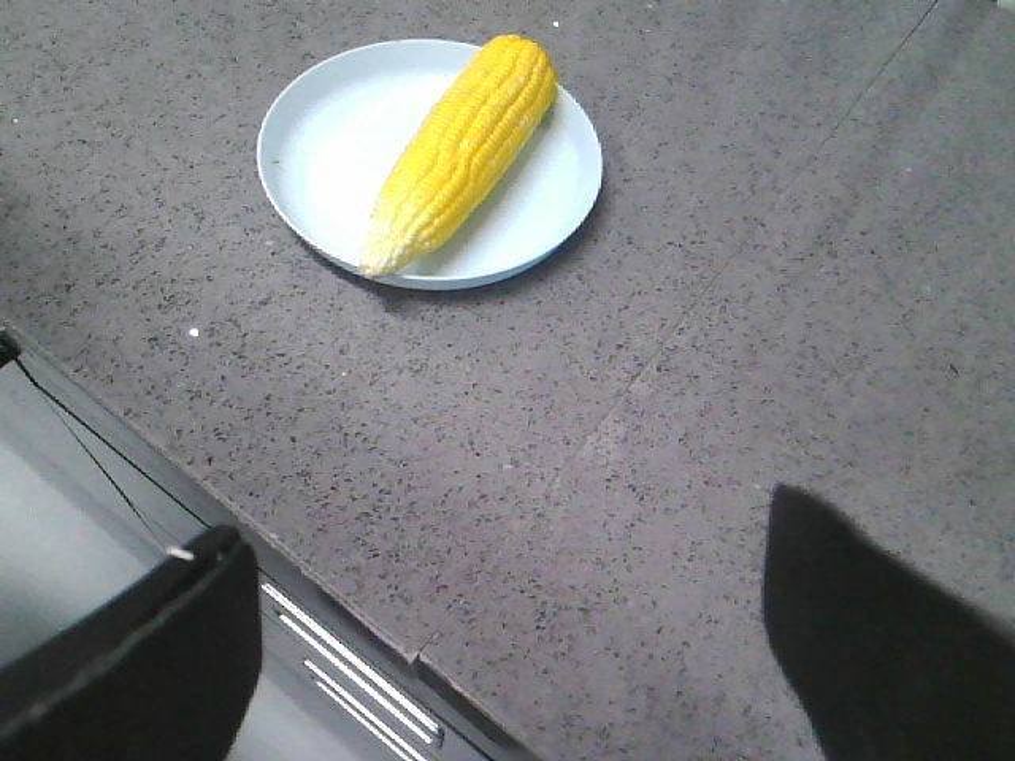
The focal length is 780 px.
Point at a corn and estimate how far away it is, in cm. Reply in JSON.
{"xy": [487, 114], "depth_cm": 40.7}
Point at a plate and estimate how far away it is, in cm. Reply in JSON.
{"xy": [337, 130], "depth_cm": 45.1}
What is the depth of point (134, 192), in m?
0.412
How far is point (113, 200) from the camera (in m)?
0.408
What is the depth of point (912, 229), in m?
0.453
